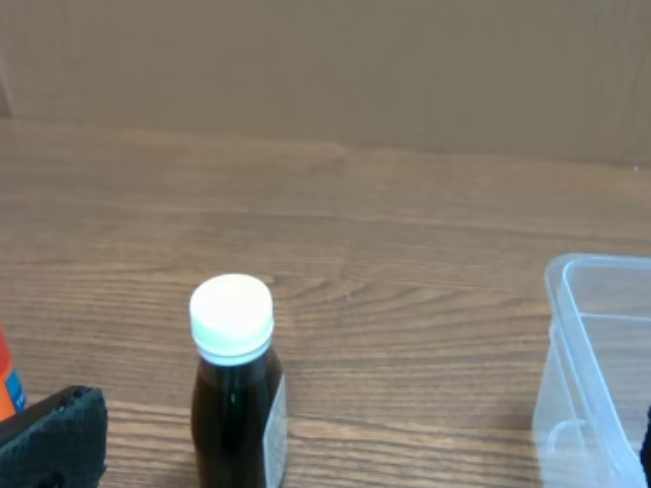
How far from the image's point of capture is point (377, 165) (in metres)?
0.57

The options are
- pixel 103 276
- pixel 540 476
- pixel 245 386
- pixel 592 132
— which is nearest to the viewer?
pixel 245 386

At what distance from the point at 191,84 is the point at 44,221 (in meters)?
0.21

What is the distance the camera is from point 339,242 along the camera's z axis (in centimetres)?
45.0

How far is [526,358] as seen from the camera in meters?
0.34

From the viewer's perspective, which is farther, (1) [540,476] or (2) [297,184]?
(2) [297,184]

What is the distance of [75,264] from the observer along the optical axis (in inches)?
16.50

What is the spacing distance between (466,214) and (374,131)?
16.2 centimetres

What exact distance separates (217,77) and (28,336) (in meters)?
0.33

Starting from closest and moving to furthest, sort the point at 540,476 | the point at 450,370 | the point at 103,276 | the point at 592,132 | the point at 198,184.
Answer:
1. the point at 540,476
2. the point at 450,370
3. the point at 103,276
4. the point at 198,184
5. the point at 592,132

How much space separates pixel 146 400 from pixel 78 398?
237mm

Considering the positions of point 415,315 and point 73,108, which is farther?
point 73,108

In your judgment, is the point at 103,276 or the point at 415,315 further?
the point at 103,276

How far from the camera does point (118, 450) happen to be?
0.29 metres

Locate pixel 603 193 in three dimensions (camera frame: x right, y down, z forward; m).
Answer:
(0.272, -0.049, 0.527)

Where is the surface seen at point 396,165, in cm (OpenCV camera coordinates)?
(7.3, -8.0, 56.7)

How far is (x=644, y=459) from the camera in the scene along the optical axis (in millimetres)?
94

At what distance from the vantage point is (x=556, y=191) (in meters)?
0.53

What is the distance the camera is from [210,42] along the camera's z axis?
570mm

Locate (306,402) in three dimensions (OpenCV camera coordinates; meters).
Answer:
(-0.010, 0.086, 0.313)

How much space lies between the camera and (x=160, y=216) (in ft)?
1.57

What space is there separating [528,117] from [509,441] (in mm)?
380

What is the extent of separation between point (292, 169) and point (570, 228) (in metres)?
0.27
